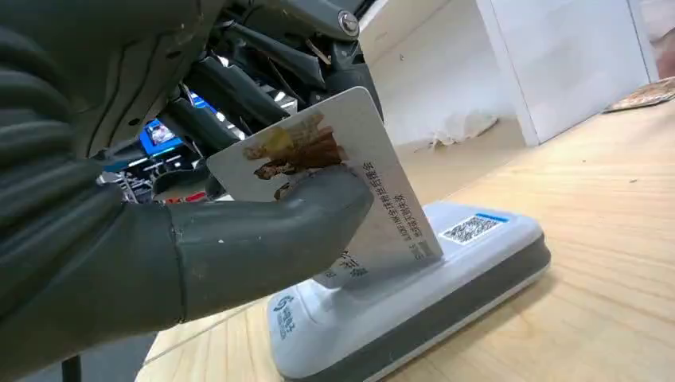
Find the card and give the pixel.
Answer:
(368,147)

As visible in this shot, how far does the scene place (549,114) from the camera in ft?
1.12

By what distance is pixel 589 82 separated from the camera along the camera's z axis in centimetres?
34.9

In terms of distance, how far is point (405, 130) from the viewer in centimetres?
85.9

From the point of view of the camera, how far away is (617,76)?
14.01 inches

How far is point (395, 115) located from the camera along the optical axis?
86.5cm

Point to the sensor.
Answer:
(446, 270)
